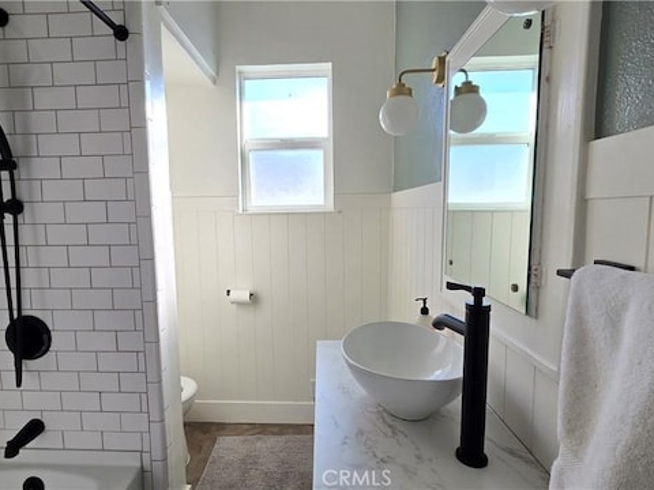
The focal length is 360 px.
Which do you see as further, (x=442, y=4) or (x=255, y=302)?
(x=255, y=302)

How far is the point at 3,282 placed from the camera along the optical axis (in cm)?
123

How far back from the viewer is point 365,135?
7.55 feet

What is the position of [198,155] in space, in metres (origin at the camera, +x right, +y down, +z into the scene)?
(-0.83, -0.57, 2.25)

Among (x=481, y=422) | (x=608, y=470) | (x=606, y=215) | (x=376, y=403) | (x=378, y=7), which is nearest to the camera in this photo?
(x=608, y=470)

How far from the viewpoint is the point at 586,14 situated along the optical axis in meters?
0.65

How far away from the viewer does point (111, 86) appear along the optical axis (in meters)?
1.19

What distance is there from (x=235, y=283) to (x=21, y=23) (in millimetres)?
1593

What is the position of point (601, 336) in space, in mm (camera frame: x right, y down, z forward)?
(362, 123, 511)

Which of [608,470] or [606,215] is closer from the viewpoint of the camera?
[608,470]

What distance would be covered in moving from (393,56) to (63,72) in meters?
1.78

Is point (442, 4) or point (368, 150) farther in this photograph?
point (368, 150)

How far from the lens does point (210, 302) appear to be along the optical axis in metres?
2.31

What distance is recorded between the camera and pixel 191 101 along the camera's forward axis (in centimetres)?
221

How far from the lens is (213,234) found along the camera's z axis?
2272 millimetres

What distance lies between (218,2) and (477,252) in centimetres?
214

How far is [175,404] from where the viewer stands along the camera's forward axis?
1422mm

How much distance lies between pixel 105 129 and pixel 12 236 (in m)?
0.52

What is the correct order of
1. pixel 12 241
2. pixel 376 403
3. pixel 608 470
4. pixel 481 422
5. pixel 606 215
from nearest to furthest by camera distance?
pixel 608 470
pixel 606 215
pixel 481 422
pixel 376 403
pixel 12 241

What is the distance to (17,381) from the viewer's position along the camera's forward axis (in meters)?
1.21

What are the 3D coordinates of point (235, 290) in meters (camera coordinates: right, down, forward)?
(-0.60, 0.30, 2.28)

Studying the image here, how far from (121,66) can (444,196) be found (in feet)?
4.05

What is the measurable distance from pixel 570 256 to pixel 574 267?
21mm
